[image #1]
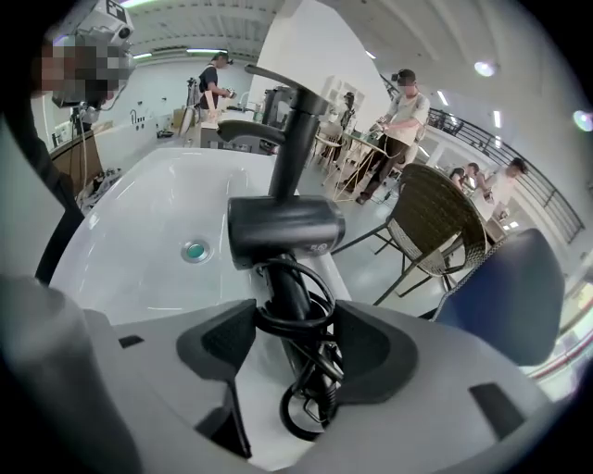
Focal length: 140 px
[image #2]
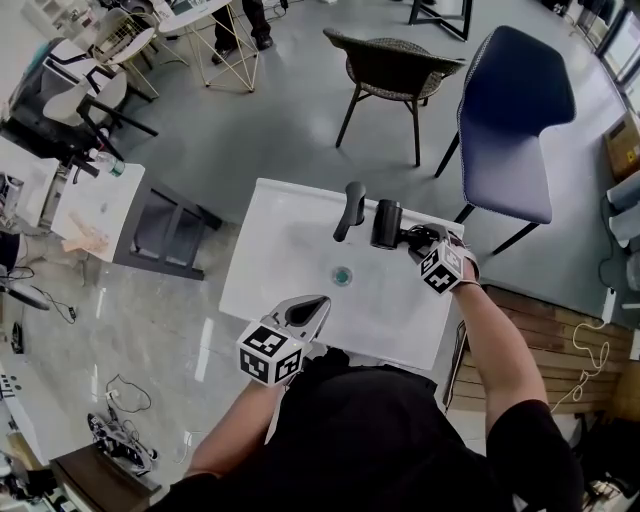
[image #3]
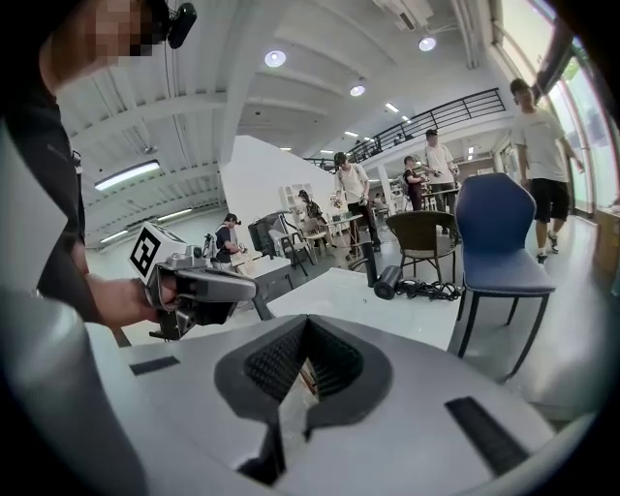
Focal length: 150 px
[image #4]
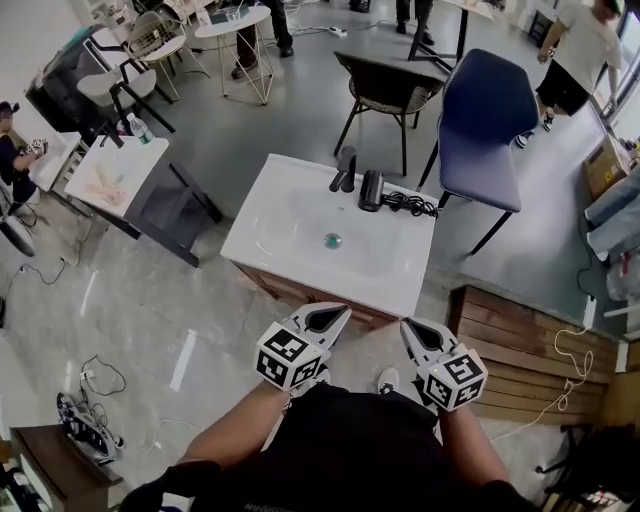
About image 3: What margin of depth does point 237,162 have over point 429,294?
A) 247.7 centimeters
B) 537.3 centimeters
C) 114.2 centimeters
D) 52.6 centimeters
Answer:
A)
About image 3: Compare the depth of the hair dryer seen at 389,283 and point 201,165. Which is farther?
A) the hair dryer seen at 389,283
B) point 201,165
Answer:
B)
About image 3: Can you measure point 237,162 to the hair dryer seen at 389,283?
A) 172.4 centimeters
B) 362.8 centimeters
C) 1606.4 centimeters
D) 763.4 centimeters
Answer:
B)
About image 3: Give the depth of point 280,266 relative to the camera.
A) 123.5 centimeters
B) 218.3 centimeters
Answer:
A)
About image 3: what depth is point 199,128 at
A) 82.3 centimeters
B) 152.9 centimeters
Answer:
B)
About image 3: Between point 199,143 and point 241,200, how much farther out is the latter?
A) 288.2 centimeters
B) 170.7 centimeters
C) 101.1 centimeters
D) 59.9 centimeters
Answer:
C)
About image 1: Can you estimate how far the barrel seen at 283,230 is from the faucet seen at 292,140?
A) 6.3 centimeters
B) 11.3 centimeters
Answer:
B)
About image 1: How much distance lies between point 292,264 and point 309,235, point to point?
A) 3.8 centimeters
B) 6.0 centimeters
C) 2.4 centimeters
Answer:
A)
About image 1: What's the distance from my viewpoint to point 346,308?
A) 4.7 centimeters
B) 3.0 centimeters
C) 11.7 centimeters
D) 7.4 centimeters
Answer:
D)
